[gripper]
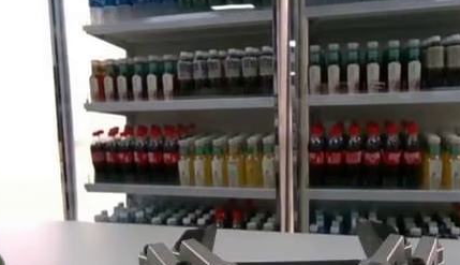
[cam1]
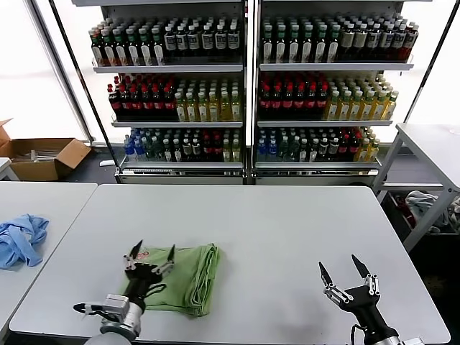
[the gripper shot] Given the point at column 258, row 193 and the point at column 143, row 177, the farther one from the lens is the point at column 143, row 177.
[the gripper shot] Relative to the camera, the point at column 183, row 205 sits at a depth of 1.74 meters.
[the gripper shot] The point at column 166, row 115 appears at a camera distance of 1.86 meters.
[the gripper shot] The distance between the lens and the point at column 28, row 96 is 2.50 meters.
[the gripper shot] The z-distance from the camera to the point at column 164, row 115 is 1.87 meters.
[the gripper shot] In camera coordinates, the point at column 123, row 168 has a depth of 1.60 meters.
